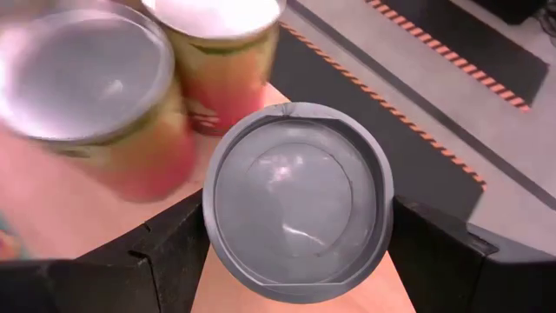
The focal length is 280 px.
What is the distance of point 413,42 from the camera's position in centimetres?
169.2

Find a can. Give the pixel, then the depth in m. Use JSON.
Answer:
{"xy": [295, 202], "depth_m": 0.098}

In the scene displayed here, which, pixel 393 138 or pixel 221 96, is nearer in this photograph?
pixel 221 96

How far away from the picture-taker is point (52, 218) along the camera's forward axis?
0.585 feet

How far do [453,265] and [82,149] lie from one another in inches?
4.91

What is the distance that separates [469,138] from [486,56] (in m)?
0.643

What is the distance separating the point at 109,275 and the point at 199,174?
159 millimetres

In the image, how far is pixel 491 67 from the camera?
5.548ft

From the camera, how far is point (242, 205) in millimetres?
96

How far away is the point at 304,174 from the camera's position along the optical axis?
100mm

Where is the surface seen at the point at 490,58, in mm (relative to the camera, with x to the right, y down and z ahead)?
(1311, -596, 1719)

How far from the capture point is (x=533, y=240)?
50.93 inches

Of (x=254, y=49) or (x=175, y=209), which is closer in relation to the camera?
(x=175, y=209)

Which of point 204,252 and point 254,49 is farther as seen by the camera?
point 254,49

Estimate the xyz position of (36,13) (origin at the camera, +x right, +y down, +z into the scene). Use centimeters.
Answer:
(-10.3, -6.1, 12.0)

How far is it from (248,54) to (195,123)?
0.256ft

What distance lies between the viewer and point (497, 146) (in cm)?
147.6

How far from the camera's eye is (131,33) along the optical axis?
12.6cm
